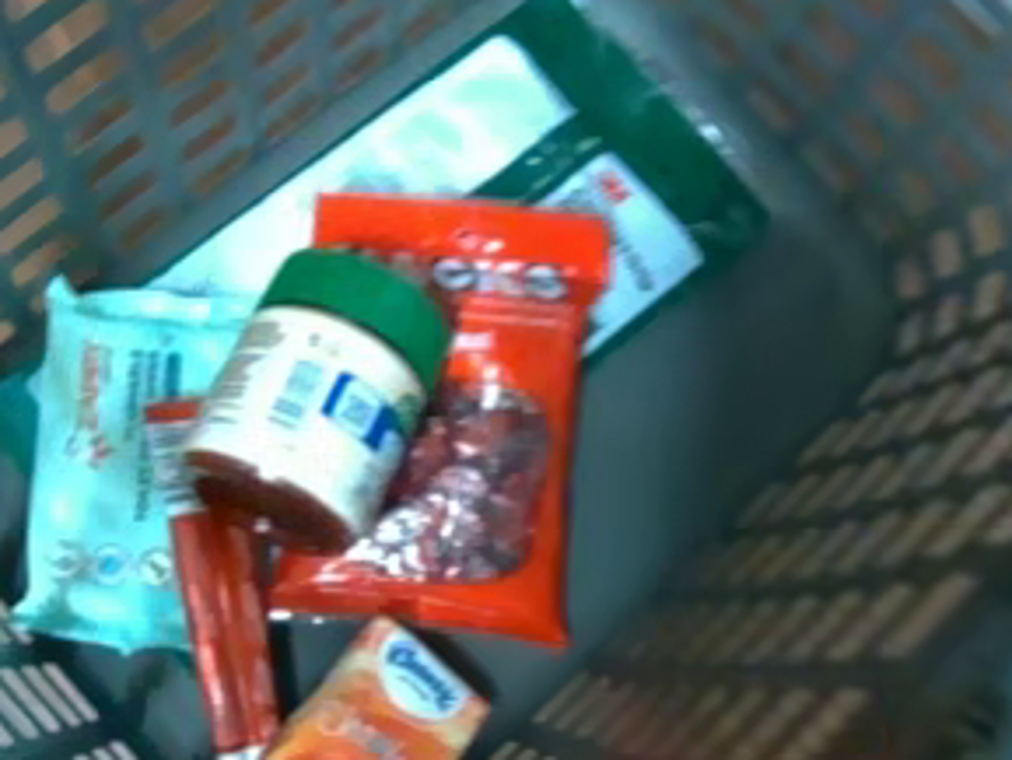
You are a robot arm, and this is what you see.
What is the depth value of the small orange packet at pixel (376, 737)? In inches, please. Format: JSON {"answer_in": 15.2}
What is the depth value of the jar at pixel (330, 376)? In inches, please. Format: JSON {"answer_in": 14.1}
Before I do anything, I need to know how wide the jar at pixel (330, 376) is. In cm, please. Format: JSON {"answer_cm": 6.2}
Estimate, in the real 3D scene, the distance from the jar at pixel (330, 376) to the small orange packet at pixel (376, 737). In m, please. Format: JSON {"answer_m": 0.123}
